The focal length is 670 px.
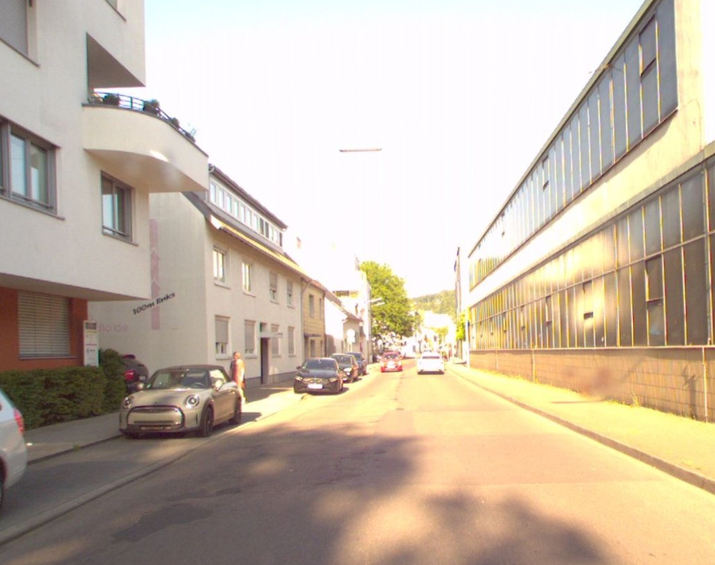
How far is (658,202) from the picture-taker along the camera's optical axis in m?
13.2

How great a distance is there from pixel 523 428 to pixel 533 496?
642 cm

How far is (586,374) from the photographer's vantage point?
1843 centimetres

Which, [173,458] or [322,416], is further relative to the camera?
[322,416]

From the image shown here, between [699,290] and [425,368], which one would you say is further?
[425,368]

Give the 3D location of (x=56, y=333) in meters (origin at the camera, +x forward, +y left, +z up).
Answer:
(17.96, 7.52, -1.37)

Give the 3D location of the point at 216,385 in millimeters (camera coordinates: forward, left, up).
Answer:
(14623, 2933, -2224)

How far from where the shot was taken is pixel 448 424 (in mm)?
14027

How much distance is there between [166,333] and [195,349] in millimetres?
1182

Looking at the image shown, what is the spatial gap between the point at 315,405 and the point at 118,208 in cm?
806

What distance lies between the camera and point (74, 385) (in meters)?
16.9

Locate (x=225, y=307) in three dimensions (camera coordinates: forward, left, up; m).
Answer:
(26.81, 4.96, -1.06)

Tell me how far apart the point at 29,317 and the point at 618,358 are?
1422 centimetres

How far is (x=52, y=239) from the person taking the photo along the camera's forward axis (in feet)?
49.3

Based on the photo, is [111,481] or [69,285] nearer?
[111,481]

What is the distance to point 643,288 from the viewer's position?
14239mm

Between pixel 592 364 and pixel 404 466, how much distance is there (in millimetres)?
10927

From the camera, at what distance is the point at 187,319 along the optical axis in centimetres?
2473

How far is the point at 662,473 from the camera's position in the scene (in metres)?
7.84

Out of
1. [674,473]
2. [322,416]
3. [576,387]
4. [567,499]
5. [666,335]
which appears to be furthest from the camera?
[576,387]

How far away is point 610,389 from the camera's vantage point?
16209mm

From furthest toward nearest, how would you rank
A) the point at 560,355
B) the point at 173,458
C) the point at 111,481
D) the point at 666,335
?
the point at 560,355 → the point at 666,335 → the point at 173,458 → the point at 111,481

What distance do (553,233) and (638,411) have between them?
1026 cm
